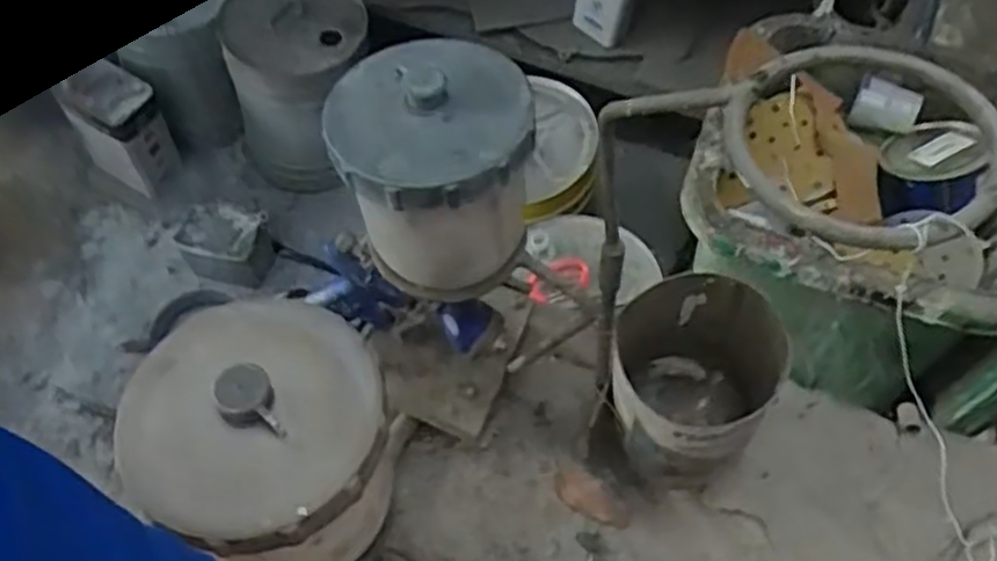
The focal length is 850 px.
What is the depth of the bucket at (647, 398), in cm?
55.8
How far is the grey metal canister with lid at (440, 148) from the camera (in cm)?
45.5
